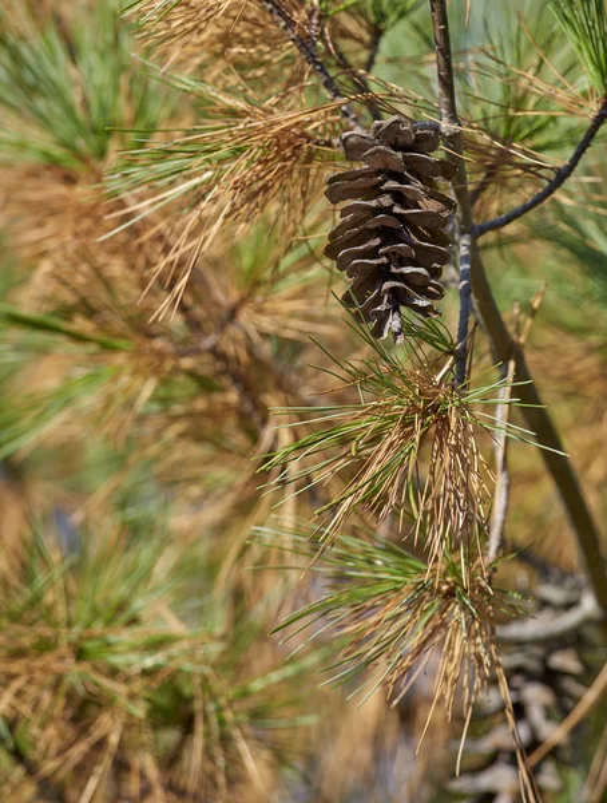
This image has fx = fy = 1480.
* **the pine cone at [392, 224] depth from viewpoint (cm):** 65.9
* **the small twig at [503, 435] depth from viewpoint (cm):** 76.3
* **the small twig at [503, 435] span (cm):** 14.9
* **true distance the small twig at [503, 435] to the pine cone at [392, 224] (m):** 0.155
